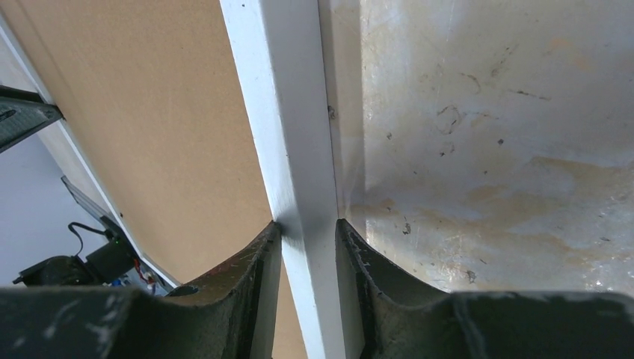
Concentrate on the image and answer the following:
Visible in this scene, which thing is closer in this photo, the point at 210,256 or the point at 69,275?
the point at 210,256

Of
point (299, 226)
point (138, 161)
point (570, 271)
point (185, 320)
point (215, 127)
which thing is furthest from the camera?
point (138, 161)

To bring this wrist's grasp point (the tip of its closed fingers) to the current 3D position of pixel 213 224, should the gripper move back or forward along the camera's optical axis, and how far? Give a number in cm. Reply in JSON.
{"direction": "forward", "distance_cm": 8.4}

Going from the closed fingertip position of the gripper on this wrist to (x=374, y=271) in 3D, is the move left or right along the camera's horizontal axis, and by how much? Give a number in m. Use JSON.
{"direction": "right", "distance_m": 0.020}

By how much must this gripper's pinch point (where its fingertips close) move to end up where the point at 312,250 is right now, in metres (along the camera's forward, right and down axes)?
(-0.001, 0.002, 0.011)

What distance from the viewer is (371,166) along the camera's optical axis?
5.03 inches

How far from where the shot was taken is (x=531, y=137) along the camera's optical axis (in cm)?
8.6

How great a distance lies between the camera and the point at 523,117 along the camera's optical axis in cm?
8.5

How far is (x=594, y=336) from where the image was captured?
1.20 inches

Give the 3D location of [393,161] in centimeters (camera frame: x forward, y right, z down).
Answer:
(12.0, 2.8, -0.8)

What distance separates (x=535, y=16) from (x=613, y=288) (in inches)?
3.19

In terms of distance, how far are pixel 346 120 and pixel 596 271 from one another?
92mm

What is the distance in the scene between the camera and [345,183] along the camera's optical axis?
0.468ft

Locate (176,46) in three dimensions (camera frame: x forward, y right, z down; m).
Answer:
(0.146, -0.064, -0.062)

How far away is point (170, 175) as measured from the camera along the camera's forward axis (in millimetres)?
235

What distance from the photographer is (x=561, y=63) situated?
0.074m

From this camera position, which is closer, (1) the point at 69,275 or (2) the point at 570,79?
(2) the point at 570,79

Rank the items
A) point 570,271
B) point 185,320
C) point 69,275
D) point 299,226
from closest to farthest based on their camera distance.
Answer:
1. point 185,320
2. point 570,271
3. point 299,226
4. point 69,275

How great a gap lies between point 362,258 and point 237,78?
0.087 metres

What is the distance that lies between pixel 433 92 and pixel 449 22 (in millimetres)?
19

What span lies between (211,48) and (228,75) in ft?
0.042

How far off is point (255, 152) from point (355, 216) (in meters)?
0.055

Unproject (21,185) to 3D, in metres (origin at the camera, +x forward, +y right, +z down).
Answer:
(0.678, -0.629, 0.007)

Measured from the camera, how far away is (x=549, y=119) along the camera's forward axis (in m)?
0.082

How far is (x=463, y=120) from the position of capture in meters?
0.096

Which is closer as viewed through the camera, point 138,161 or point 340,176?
point 340,176

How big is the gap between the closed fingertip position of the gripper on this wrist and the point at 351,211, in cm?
2.1
